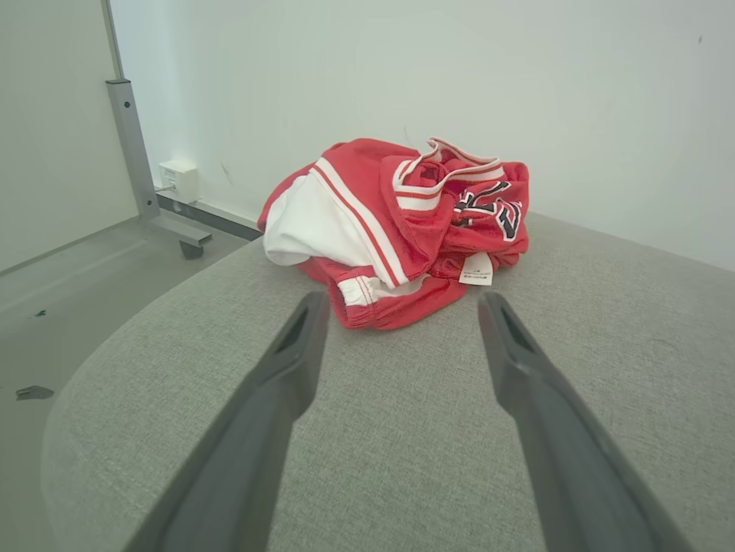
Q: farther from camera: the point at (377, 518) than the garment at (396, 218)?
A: nope
